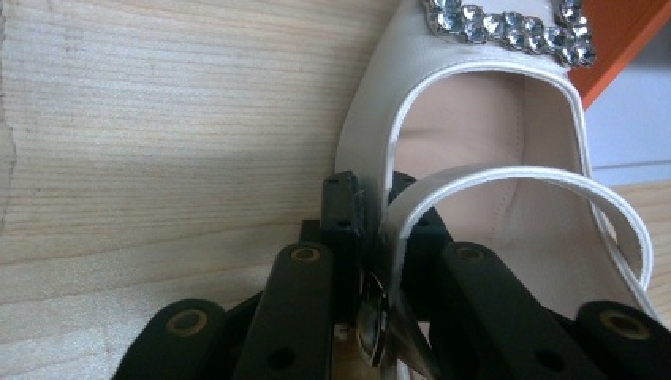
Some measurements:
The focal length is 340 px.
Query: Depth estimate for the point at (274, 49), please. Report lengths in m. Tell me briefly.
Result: The camera is separated from the point at (274, 49) by 0.129 meters.
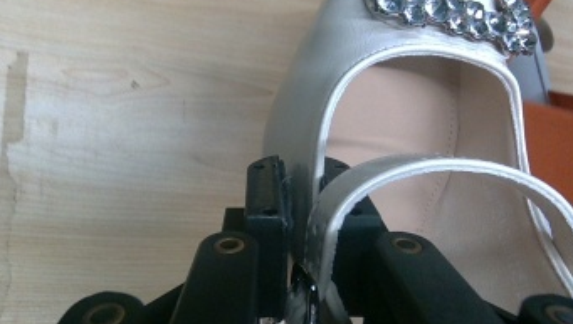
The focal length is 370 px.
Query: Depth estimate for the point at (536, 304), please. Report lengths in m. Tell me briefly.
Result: The camera is separated from the point at (536, 304) by 0.062 meters.
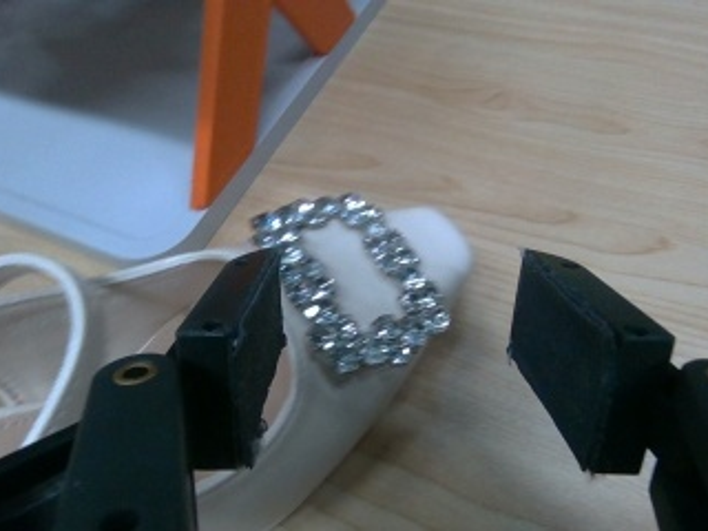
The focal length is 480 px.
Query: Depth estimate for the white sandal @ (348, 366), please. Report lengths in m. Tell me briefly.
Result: The camera is separated from the white sandal @ (348, 366) by 0.118 meters.
